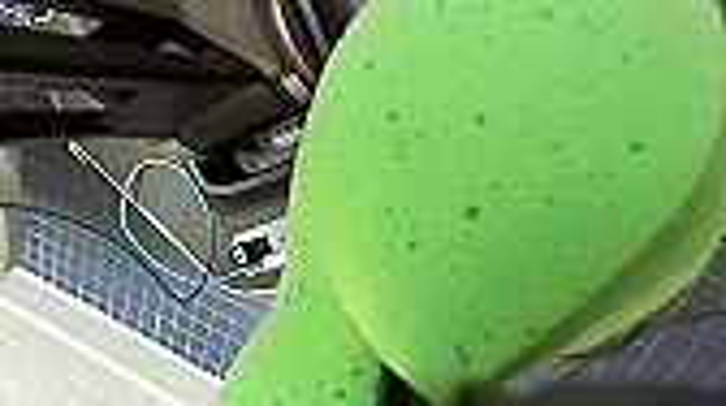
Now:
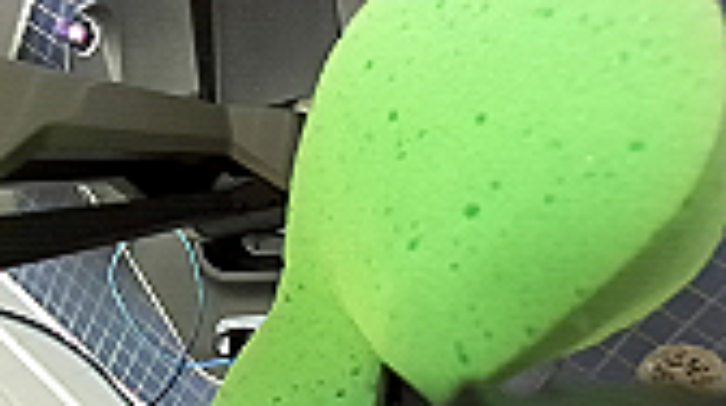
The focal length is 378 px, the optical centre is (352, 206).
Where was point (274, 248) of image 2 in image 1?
[270, 160]
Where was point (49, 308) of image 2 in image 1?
[85, 294]
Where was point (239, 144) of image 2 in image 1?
[198, 14]
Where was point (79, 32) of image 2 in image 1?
out of view
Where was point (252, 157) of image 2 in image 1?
[213, 29]
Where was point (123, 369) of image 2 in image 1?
[164, 334]
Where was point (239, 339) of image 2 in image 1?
[253, 247]
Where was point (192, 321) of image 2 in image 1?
[207, 244]
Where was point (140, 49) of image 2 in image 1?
out of view
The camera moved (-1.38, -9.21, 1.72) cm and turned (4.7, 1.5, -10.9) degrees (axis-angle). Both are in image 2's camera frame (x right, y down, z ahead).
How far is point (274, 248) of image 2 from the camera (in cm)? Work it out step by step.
Same point in image 1: (270, 160)
Lens distortion: small
Without the rotation = (270, 160) rotated by (-4.7, -1.5, 10.9) degrees = (268, 175)
Parallax in y = 175 − 248 = -73 px
Pixels from centre = 175 − 206 = -31 px
Depth = (focal length × move down − pixels from centre × move ahead) ÷ parallax = (378 × (-9.21) − (-31) × 1.72) ÷ (-73) = (-3481.38 − (-53.32)) ÷ (-73) = -3428.06 ÷ (-73) = 47.0 cm
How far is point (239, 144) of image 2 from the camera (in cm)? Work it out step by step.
Same point in image 1: (198, 14)
Lens distortion: small
Without the rotation = (198, 14) rotated by (-4.7, -1.5, 10.9) degrees = (228, 24)
Parallax in y = 24 − 144 = -120 px
Pixels from centre = 24 − 206 = -182 px
Depth = (focal length × move down − pixels from centre × move ahead) ÷ parallax = (378 × (-9.21) − (-182) × 1.72) ÷ (-120) = (-3481.38 − (-313.04)) ÷ (-120) = -3168.34 ÷ (-120) = 26.4 cm
